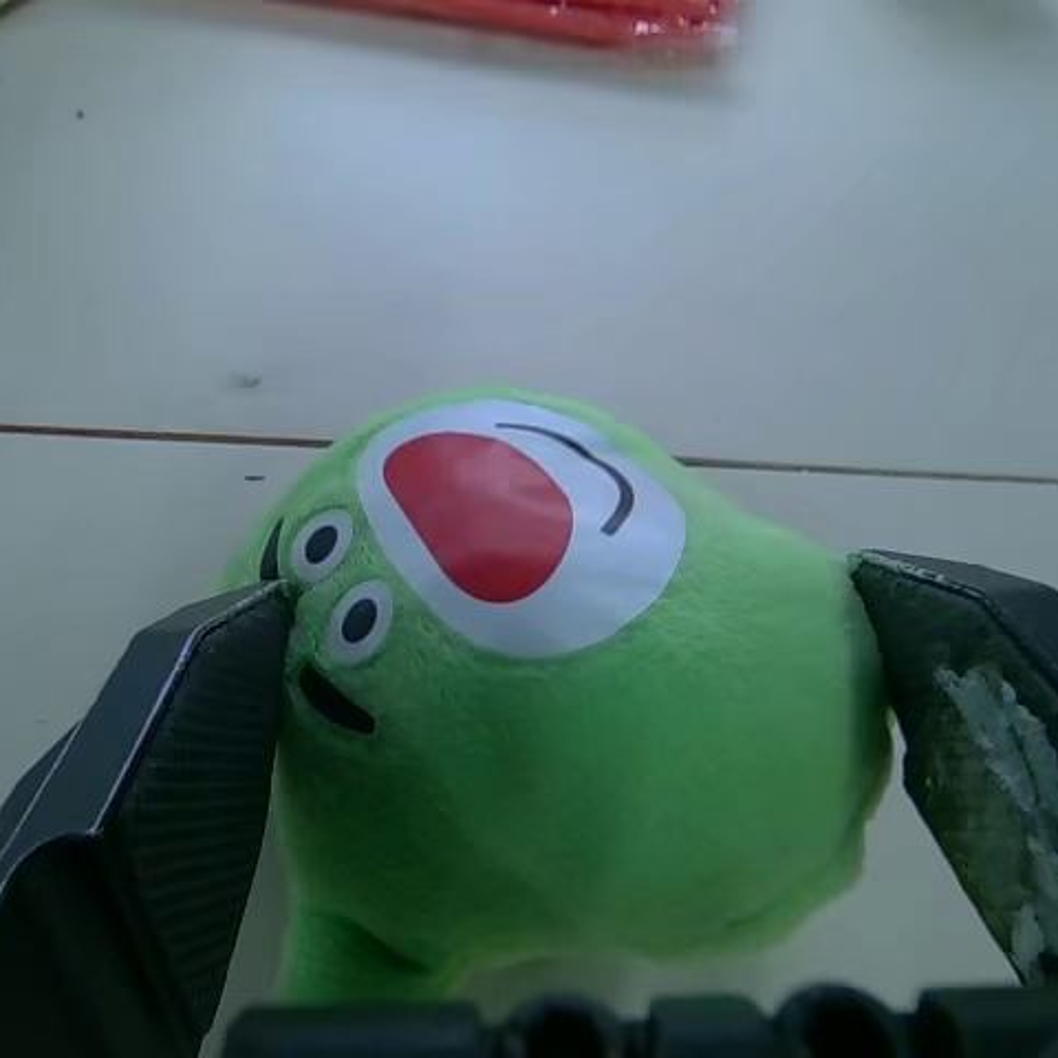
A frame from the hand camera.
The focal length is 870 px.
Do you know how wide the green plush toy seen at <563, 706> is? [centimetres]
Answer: 6.6 centimetres.
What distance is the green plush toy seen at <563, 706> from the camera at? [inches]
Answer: 3.3 inches.
